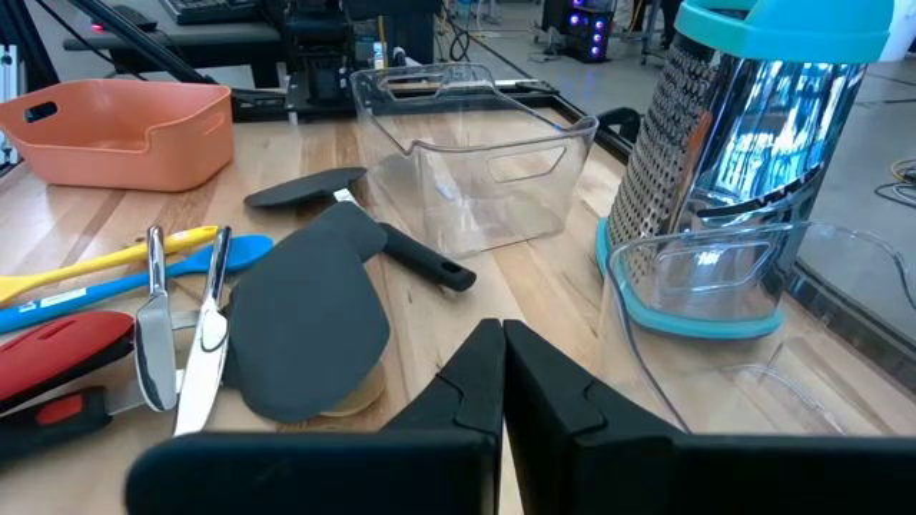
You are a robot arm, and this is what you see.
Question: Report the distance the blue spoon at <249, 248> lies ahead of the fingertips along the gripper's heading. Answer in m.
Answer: About 0.272 m.

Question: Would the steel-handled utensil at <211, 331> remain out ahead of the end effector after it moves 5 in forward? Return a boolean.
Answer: True

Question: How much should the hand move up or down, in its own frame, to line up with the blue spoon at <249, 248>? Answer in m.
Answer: The up/down offset of the blue spoon at <249, 248> from the tool axis, in the gripper frame, is 0.073 m down.

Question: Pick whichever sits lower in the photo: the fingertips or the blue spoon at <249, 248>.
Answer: In the photo, the fingertips appear lower than the blue spoon at <249, 248>.

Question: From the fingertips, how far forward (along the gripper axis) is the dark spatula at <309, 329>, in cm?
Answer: 15.0 cm ahead.

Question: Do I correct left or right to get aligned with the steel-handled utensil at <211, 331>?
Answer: Left!

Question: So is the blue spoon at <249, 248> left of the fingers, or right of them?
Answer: I'm going with left.

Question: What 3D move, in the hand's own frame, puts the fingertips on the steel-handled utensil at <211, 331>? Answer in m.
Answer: It's 0.171 m to the left, 0.092 m down and 0.165 m forward.

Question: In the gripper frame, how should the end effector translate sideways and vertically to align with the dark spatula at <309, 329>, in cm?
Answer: The in-plane displacement from the gripper axis to the dark spatula at <309, 329> amounts to 10.1 cm to the left and 8.2 cm down.

